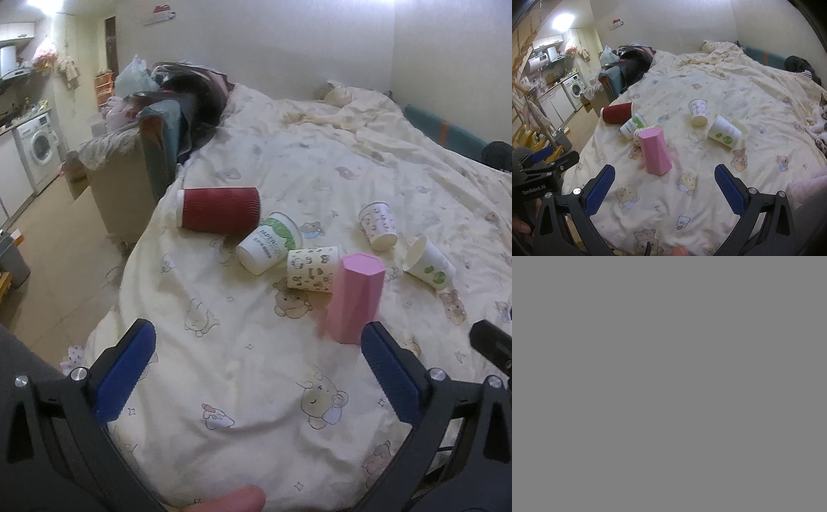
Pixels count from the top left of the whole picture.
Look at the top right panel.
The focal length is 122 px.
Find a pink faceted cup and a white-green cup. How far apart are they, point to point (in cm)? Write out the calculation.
Pink faceted cup: pixel (655, 150), depth ≈ 24.9 cm
White-green cup: pixel (633, 126), depth ≈ 37.1 cm
Gap in the image plane ≈ 9.6 cm
Depth gap = 37.1 - 24.9 = 12.2 cm
Distance = √(gap in the image plane² + depth gap²) = √(9.6² + 12.2²) = 15.5 cm
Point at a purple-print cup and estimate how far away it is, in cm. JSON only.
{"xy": [699, 112], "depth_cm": 36.4}
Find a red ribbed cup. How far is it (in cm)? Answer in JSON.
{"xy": [617, 115], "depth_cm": 41.3}
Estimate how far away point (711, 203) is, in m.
0.196
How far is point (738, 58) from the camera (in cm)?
84.9
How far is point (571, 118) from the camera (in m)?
2.063
